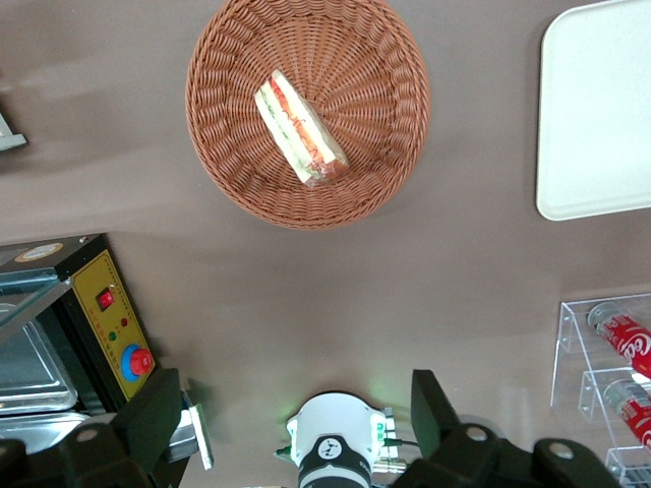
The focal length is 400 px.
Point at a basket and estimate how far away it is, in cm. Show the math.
Pixel: (347, 53)
Edge pixels: (187, 114), (428, 114)
Size in pixels = 428 - 187 = 241 px
True size ≈ 29.0 cm
Depth = focal length × true size / size in pixels = 400 × 29.0 / 241 = 48.1 cm
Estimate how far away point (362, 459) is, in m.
0.617
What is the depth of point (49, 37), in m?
0.497
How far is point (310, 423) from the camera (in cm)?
68.4
